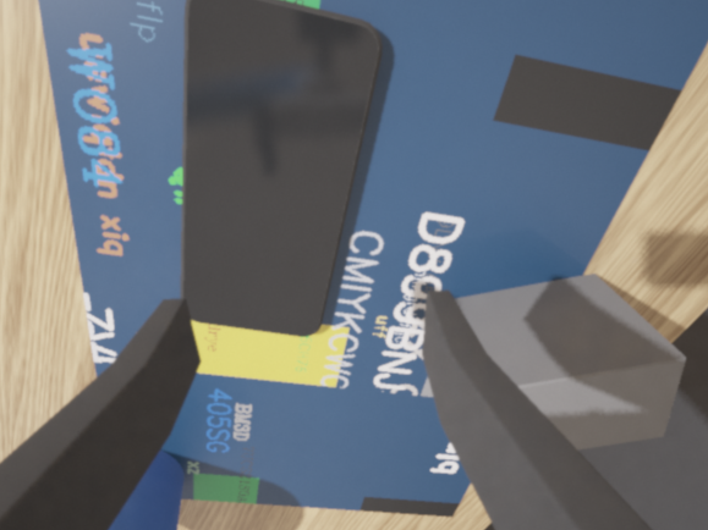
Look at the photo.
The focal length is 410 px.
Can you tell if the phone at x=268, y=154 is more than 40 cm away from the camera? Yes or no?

No.

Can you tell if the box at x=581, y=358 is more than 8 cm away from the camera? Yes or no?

Yes.

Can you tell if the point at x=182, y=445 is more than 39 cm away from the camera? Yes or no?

No.

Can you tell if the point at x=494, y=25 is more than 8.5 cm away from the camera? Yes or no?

Yes.

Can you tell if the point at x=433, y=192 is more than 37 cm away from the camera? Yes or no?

No.

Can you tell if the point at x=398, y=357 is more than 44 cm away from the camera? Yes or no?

No.

